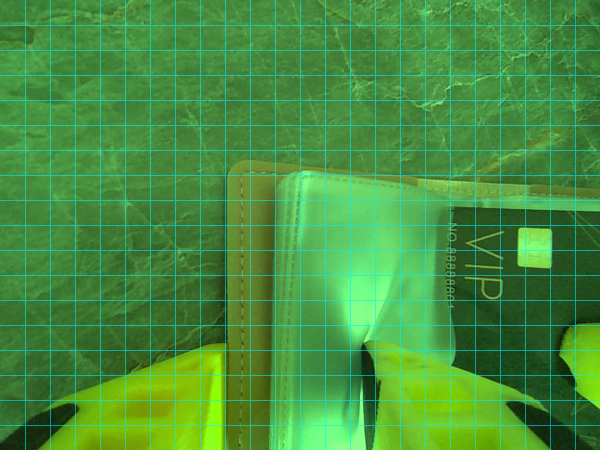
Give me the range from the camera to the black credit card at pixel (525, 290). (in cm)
10.1 cm

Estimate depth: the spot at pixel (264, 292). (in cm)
9.3 cm

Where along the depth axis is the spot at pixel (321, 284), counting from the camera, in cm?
8.8 cm

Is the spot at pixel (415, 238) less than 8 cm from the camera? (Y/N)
N

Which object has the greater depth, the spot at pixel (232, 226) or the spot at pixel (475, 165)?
the spot at pixel (475, 165)

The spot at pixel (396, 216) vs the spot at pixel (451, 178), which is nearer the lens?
the spot at pixel (396, 216)

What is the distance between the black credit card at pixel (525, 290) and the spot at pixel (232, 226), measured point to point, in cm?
8.2 cm

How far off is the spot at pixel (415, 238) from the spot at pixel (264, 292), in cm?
4.4 cm

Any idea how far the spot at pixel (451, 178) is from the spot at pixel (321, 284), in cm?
6.4 cm

